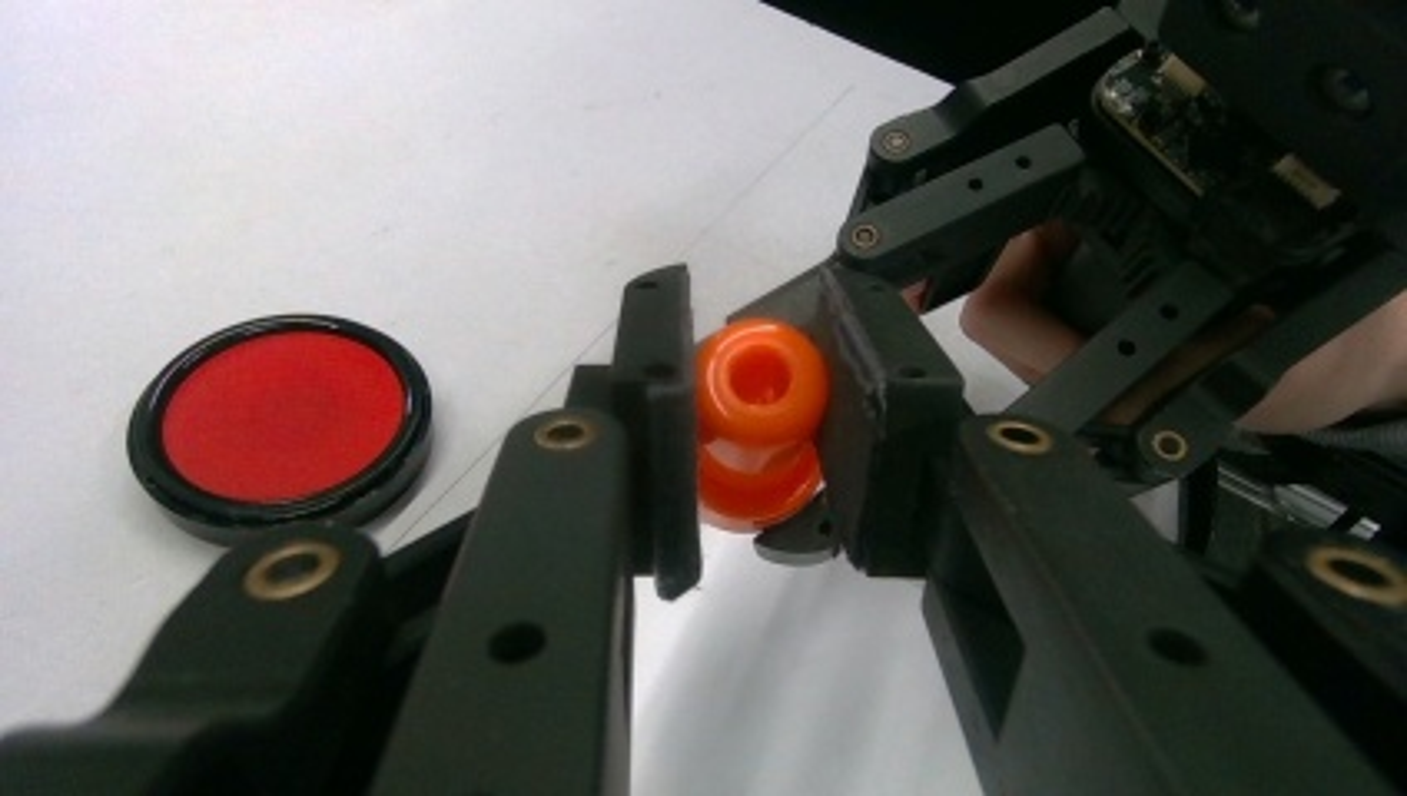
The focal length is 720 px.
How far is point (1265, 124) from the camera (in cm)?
11.7
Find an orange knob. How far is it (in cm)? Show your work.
Pixel: (764, 386)
Edges: (763, 320), (763, 525)
Size in pixels = 525 - 320 = 205 px
Actual size ≈ 3.0 cm
Depth = focal length · actual size / size in pixels = 720 · 3.0 / 205 = 10.5 cm
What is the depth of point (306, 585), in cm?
5.8
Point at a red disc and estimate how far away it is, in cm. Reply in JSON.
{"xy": [287, 409], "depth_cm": 18.5}
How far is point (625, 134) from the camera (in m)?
0.32
